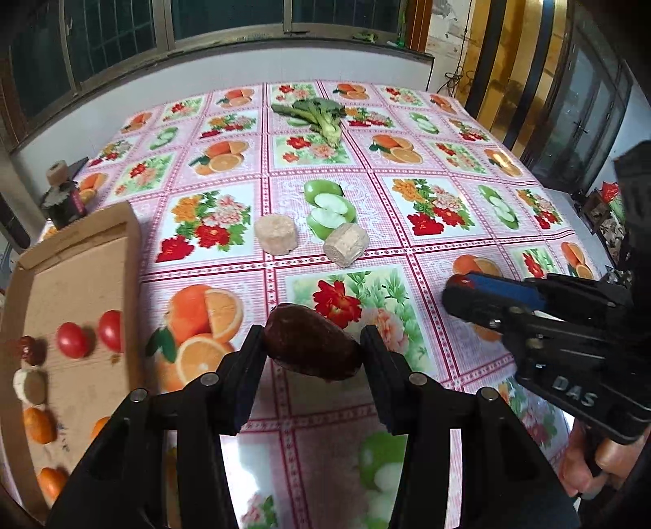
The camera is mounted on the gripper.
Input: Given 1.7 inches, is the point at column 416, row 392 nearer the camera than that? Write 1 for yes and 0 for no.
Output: 0
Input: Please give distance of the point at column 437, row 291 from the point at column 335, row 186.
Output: 5.9 inches.
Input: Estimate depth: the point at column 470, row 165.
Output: 12.7 inches.
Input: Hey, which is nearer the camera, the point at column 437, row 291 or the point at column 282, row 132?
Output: The point at column 437, row 291.
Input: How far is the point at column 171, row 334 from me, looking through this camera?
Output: 6.4 inches.
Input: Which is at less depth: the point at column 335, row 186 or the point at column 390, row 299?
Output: The point at column 390, row 299.
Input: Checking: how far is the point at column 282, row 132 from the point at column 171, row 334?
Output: 12.4 inches.
